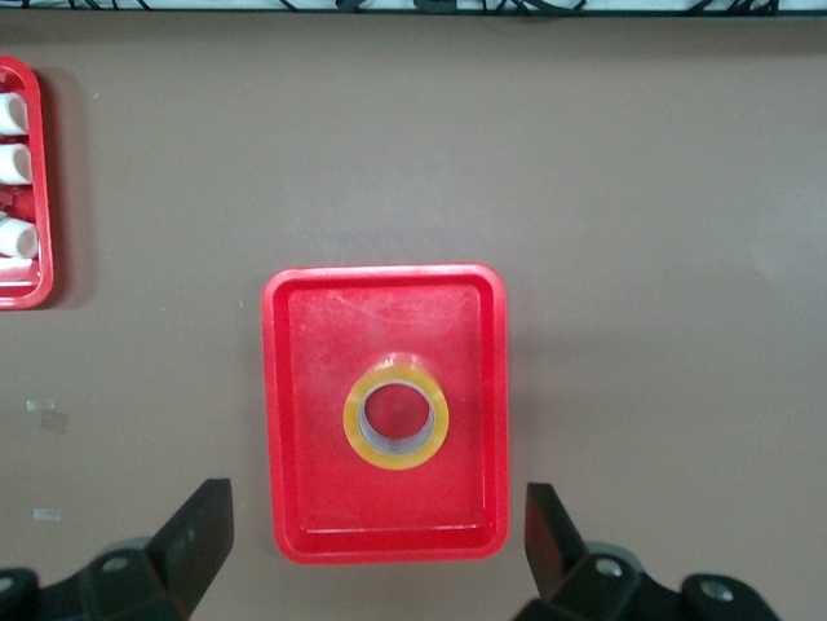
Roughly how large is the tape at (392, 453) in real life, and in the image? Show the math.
True size: about 11.3 cm
Edge pixels: (379, 366), (412, 467)
Size in pixels = sqrt((412 - 379)^2 + (467 - 366)^2) = 106 px
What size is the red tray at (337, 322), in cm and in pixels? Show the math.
True size: about 32.7 cm
Edge pixels: (383, 267), (390, 560)
Size in pixels = sqrt((390 - 383)^2 + (560 - 267)^2) = 293 px
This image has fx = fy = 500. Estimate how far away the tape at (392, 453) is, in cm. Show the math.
Depth = focal length * true size / size in pixels = 500 * 11.3 / 106 = 53.3 cm
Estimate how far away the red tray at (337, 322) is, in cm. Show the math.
Depth = focal length * true size / size in pixels = 500 * 32.7 / 293 = 55.8 cm
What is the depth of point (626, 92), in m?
0.554
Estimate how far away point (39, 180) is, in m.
0.532
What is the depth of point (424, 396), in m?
0.575
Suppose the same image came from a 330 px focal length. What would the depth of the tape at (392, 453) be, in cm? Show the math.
Depth = focal length * true size / size in pixels = 330 * 11.3 / 106 = 35.2 cm
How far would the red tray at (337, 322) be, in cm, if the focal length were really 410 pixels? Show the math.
Depth = focal length * true size / size in pixels = 410 * 32.7 / 293 = 45.8 cm
